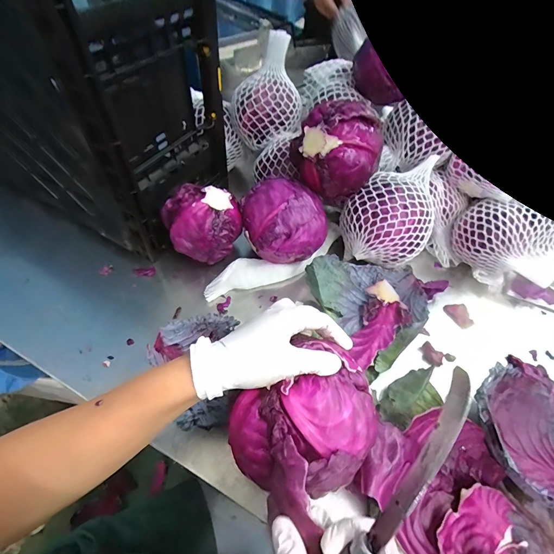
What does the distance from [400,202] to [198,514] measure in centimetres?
53.4

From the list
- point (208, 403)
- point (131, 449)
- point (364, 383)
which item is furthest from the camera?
point (208, 403)

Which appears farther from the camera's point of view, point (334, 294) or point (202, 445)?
point (334, 294)

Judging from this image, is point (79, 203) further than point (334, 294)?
Yes

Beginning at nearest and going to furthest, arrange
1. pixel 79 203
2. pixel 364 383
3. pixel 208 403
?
pixel 364 383
pixel 208 403
pixel 79 203

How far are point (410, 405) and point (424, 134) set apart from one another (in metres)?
0.388

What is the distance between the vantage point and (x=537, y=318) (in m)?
0.483

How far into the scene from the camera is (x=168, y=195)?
0.461 m

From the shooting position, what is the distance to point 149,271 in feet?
1.590

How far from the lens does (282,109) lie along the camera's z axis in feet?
1.678

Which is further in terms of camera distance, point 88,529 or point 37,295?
point 37,295

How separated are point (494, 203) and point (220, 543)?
0.640 meters

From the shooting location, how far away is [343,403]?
26.1cm

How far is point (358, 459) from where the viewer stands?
0.260 m

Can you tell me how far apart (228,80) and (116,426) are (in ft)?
2.647

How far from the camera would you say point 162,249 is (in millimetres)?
511

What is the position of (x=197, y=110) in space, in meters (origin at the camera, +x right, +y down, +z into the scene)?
(-0.144, -0.302, 0.563)

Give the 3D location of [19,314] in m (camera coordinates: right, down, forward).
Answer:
(-0.819, 0.120, 0.989)

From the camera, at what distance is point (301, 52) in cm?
84.0

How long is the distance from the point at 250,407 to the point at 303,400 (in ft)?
0.153

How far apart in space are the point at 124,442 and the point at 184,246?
0.851 feet

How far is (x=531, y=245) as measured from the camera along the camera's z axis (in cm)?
47.3

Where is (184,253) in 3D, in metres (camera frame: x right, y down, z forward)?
(-0.135, -0.035, 0.457)
